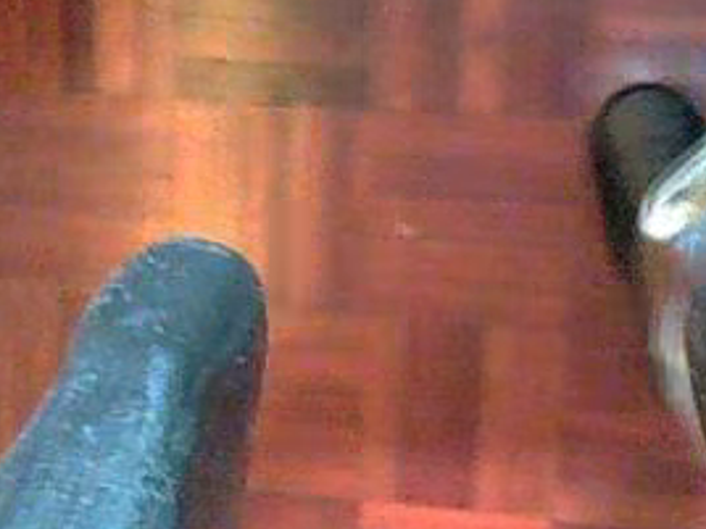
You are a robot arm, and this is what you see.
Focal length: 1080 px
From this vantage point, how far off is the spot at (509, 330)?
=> 67.9 cm
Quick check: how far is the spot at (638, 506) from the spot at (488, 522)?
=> 10.0 cm
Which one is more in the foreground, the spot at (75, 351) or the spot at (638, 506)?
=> the spot at (75, 351)
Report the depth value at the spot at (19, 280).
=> 74.0 cm
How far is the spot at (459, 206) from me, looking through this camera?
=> 66.8 cm
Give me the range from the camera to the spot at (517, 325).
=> 67.6 cm
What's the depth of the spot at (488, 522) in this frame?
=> 71.1 cm
